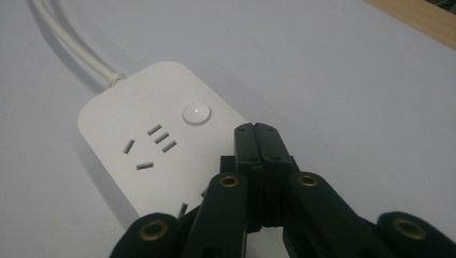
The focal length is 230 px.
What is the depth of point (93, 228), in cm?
12.2
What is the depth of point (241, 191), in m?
0.067
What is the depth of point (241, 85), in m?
0.175
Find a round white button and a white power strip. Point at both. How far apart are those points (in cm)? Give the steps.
Round white button: at (197, 110), depth ≈ 12.2 cm
White power strip: at (157, 125), depth ≈ 11.9 cm
Difference across the image ≈ 2.1 cm
Depth difference = 12.2 − 11.9 = 0.3 cm
Distance = √(difference across the image² + depth difference²) = √(2.1² + 0.3²) = 2.1 cm
